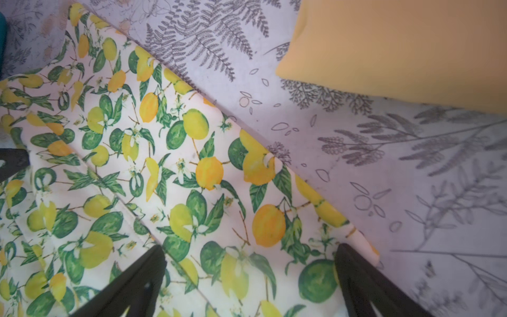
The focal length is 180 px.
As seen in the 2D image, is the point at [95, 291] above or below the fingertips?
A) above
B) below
B)
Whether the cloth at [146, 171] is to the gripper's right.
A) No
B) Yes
A)
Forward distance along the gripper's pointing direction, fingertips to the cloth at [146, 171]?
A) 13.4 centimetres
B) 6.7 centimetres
B)
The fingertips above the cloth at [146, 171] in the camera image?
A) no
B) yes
A)
